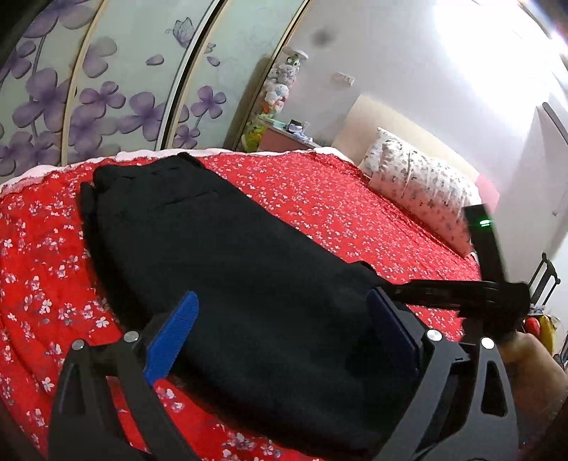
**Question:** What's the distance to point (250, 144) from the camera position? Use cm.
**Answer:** Maybe 177.2 cm.

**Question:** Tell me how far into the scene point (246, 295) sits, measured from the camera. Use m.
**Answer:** 0.164 m from the camera.

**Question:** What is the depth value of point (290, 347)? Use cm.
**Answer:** The camera is 14.0 cm from point (290, 347).

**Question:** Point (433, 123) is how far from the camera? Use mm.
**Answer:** Depth: 1303 mm.

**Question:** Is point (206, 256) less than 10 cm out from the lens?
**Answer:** No

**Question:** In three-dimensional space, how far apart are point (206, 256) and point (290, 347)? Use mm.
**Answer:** Somewhere around 101 mm.

